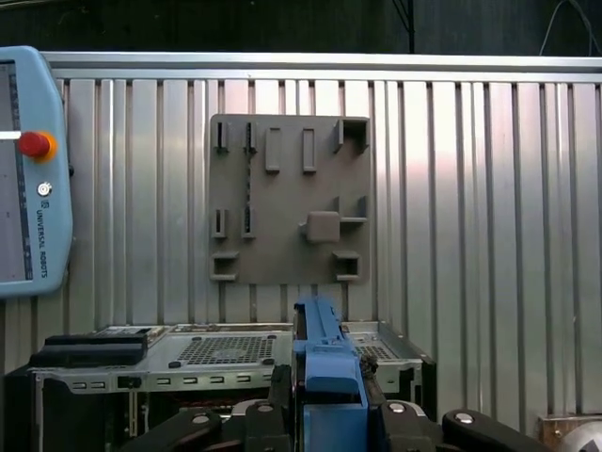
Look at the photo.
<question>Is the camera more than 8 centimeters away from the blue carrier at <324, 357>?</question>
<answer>Yes.</answer>
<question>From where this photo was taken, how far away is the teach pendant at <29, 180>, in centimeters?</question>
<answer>43.2 centimeters.</answer>
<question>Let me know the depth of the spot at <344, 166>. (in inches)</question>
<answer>19.0 inches.</answer>
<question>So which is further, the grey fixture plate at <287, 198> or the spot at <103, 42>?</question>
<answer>The spot at <103, 42>.</answer>
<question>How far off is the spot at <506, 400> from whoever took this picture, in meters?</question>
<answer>0.495 meters.</answer>
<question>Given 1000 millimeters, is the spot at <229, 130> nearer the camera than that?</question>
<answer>Yes.</answer>
